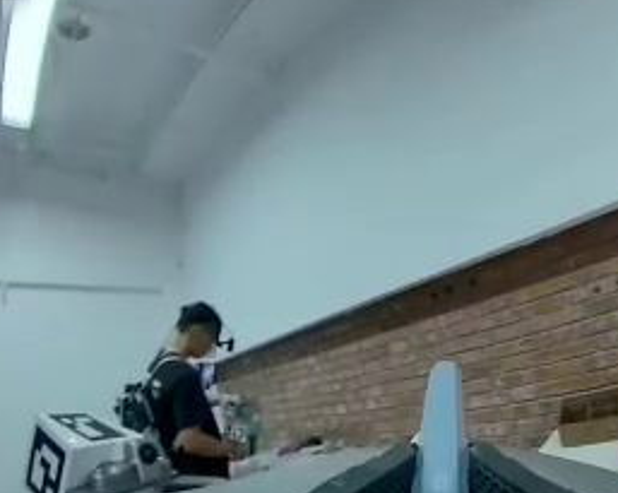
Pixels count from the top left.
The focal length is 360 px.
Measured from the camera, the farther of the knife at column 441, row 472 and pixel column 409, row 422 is pixel column 409, row 422.
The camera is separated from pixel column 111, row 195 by 3.25 m.
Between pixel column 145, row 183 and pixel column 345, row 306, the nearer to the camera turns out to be pixel column 345, row 306.
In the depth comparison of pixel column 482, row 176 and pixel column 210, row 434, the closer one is pixel column 482, row 176.
